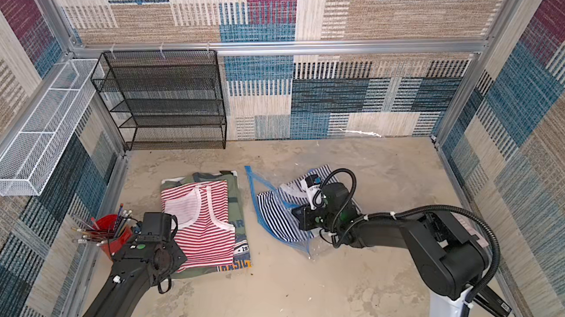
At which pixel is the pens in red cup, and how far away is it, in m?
(94, 235), 0.871 m
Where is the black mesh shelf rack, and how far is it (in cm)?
(155, 96), 111.1 cm
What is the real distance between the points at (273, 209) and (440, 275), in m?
0.575
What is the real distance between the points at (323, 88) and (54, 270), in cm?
95.0
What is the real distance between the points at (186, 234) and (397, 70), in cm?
81.9
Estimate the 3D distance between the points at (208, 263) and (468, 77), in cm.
97.0
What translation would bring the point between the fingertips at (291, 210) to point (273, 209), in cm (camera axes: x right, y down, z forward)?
-5.3, 0.2, 4.4
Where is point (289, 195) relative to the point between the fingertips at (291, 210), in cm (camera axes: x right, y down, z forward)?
-0.2, -4.2, 6.9
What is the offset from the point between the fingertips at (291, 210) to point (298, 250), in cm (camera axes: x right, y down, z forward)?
1.5, 10.6, -6.4
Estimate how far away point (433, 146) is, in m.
1.234
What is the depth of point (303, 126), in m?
1.224
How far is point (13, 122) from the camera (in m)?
0.738
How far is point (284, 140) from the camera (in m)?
1.257
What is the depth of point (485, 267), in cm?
53.8
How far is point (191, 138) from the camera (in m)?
1.252
